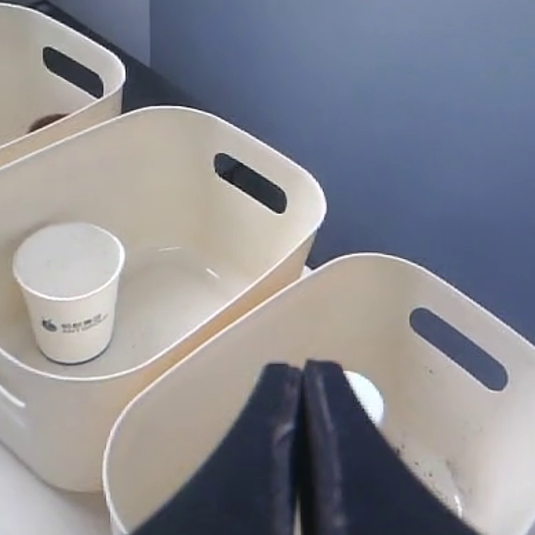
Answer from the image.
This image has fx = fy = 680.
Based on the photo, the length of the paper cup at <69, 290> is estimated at 4.0 in.
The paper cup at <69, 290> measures 2.4 in across.
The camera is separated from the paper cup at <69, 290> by 18.8 in.
